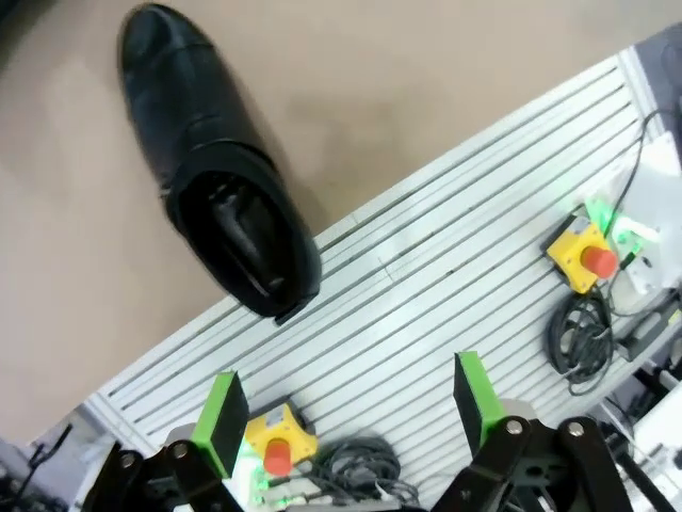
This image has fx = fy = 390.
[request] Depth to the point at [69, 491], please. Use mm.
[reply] Close to 1609 mm.
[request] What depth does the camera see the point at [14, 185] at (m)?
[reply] Looks like 0.274 m.
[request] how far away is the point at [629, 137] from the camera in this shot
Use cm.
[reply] Depth: 46.4 cm.
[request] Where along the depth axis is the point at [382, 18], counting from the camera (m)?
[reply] Its depth is about 0.275 m.
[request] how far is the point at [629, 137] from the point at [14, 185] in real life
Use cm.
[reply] That's roughly 80.1 cm.
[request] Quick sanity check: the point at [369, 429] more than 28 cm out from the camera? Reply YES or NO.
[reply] YES
